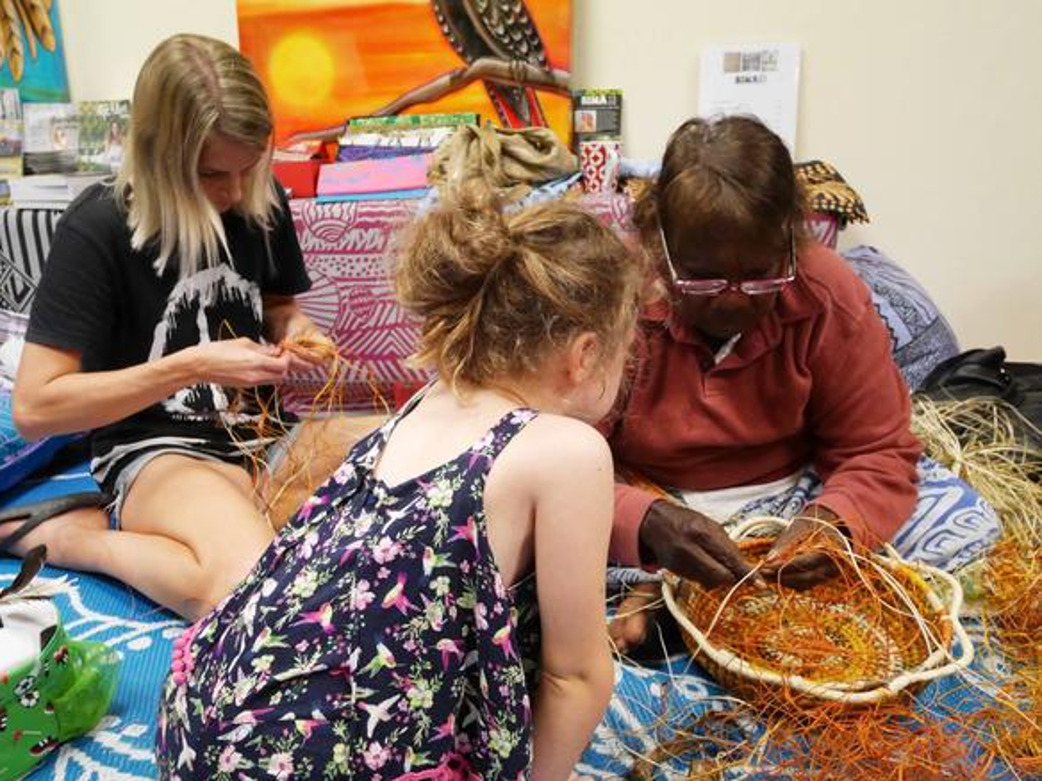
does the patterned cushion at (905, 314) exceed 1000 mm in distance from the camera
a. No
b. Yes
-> b
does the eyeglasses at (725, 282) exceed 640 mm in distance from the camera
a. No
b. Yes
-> b
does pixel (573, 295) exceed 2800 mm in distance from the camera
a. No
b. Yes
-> a
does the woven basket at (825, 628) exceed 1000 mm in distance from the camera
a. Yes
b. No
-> a
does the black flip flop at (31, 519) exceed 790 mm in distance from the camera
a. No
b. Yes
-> b
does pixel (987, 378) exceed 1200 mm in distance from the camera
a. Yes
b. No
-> a
